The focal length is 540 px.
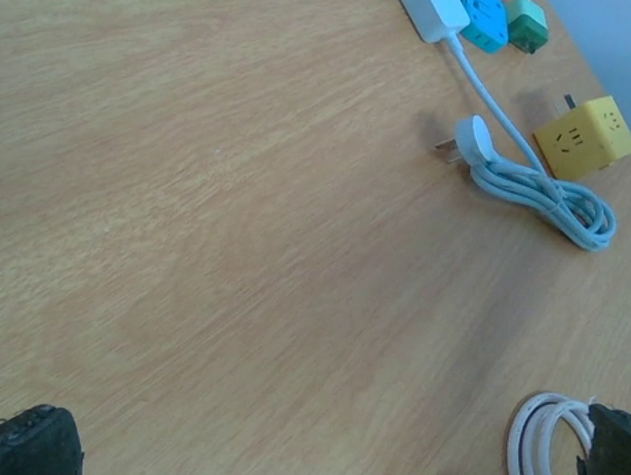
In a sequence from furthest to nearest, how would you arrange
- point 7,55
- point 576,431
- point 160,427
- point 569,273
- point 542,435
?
point 569,273, point 576,431, point 542,435, point 7,55, point 160,427

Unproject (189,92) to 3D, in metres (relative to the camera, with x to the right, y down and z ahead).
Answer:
(-0.074, -0.085, 0.318)

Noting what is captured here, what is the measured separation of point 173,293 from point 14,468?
0.652 ft

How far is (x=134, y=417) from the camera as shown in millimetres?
242

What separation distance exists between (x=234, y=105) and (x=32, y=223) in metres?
0.139

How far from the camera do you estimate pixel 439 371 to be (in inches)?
13.79

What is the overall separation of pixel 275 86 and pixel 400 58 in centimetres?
13.7

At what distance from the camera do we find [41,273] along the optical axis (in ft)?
0.795

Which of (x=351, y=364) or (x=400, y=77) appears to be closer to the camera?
(x=351, y=364)

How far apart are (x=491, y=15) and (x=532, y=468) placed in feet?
1.333

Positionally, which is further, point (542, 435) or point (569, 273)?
point (569, 273)

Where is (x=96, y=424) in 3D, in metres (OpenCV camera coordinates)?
(-0.095, 0.081, 0.233)

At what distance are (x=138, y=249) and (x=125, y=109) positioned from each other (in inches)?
3.14

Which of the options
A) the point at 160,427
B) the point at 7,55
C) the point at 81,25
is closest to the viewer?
the point at 160,427

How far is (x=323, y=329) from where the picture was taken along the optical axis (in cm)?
31.2

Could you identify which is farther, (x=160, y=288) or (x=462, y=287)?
(x=462, y=287)

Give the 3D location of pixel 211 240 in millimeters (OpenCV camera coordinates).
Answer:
(-56, 2, 293)

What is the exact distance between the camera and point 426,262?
0.378m

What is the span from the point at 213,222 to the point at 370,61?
0.666 ft

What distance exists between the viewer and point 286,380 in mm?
289

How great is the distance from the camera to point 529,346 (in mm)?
409

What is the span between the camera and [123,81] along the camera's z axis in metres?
0.297

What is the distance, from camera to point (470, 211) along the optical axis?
0.424 meters
